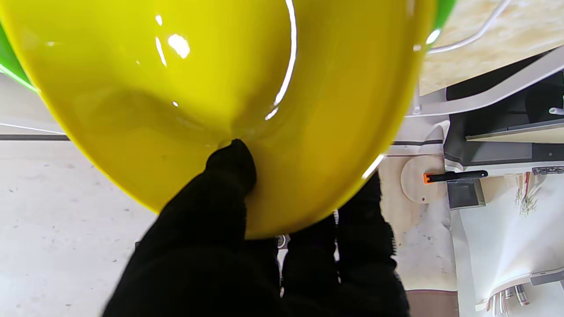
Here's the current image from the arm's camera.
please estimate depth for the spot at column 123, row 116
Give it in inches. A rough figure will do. 5
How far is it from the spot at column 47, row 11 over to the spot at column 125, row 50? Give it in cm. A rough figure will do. 3
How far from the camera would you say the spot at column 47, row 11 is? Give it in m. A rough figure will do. 0.10
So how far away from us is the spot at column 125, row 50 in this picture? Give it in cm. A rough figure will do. 12
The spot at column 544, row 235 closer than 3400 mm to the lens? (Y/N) Y.
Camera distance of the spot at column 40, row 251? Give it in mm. 333
